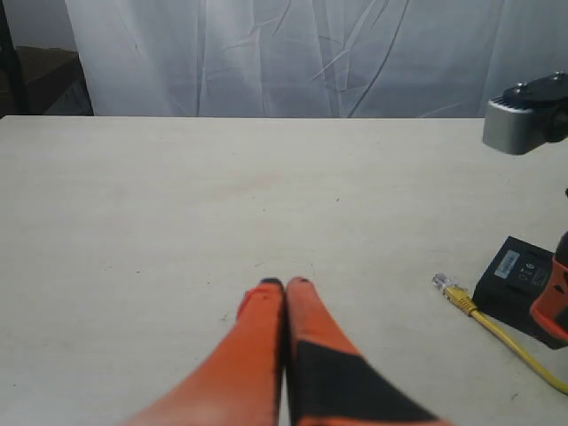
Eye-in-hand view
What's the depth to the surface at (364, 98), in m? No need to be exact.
0.82
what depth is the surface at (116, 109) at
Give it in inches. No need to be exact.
31
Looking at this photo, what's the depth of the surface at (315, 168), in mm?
557
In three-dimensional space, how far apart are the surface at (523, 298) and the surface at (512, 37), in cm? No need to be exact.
59
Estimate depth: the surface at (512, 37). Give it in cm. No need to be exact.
76
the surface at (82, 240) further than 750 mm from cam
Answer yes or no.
No.
